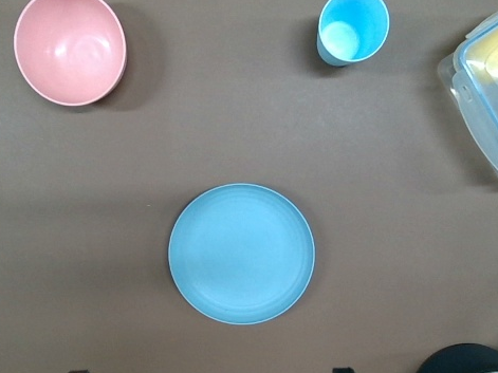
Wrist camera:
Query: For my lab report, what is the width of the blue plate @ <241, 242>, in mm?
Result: 200
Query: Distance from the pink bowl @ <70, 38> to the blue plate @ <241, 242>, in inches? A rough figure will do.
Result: 14
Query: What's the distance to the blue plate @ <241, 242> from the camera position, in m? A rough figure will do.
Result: 0.57
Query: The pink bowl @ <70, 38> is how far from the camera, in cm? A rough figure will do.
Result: 52
